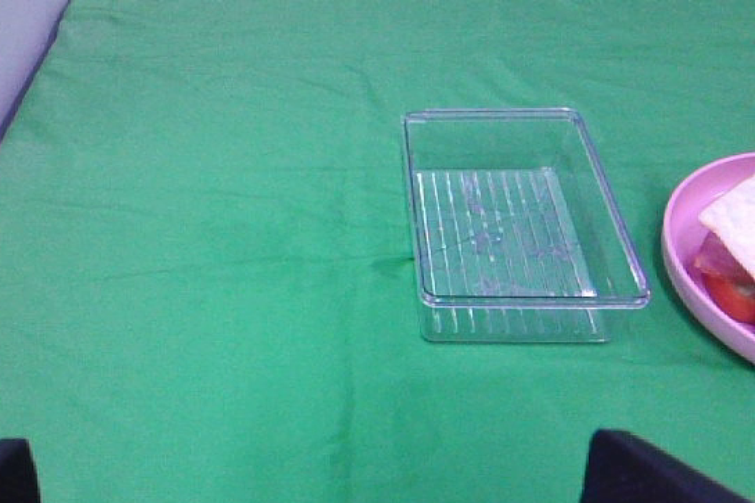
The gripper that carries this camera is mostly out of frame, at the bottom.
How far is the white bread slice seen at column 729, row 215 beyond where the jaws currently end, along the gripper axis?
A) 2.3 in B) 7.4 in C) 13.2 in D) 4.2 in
C
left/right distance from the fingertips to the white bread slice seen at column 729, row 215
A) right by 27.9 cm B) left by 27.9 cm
A
